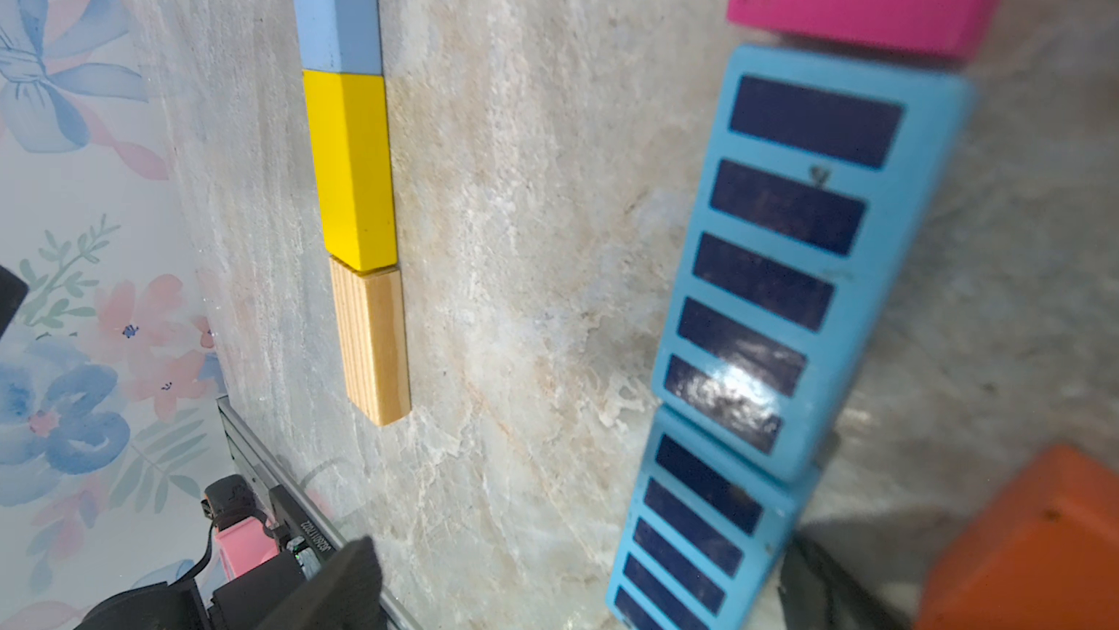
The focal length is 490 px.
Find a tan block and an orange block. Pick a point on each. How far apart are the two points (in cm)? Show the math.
Tan block: pixel (369, 310), depth ~ 17.6 cm
Orange block: pixel (1101, 612), depth ~ 5.6 cm
Difference across the image ~ 14.1 cm
Depth difference = 17.6 - 5.6 = 12.0 cm
Distance = sqrt(difference across the image**2 + depth difference**2) = sqrt(14.1**2 + 12.0**2) = 18.5 cm
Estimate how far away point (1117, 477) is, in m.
0.06
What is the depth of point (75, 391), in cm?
48.2
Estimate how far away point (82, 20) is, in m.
0.45
